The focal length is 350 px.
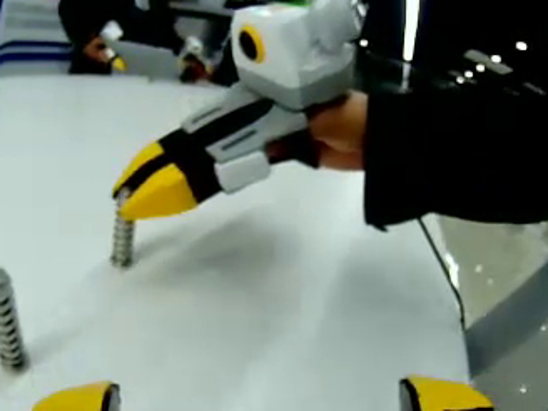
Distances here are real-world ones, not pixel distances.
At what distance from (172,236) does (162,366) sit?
140mm

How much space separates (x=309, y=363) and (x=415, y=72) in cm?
589.1

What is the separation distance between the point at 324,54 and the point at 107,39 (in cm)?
128.8

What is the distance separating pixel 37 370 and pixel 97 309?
0.059m

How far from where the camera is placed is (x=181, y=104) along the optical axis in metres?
0.914

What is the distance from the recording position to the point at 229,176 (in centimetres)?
21.2

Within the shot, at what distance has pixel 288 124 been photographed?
0.216 metres

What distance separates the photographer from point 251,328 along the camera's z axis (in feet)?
0.713

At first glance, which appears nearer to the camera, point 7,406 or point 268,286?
point 7,406

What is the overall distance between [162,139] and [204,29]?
142.81 inches

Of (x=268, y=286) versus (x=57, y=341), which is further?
(x=268, y=286)

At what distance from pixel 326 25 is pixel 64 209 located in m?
0.257

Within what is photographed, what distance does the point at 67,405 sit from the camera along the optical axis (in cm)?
6.7

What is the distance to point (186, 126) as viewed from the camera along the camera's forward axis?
0.250 meters

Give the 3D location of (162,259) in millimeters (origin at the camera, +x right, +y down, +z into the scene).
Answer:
(-84, 41, 256)

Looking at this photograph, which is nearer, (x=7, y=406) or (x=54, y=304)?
(x=7, y=406)

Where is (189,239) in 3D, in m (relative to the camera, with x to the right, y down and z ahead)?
(-0.072, 0.029, 0.295)

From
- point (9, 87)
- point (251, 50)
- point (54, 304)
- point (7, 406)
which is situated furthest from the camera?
point (9, 87)

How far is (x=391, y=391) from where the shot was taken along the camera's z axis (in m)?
0.193

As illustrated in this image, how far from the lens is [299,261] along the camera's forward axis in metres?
0.314

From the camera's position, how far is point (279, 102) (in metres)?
0.229

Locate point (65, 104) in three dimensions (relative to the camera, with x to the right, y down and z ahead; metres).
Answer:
(-0.426, -0.214, 0.622)

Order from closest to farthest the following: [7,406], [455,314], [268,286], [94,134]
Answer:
1. [7,406]
2. [268,286]
3. [455,314]
4. [94,134]
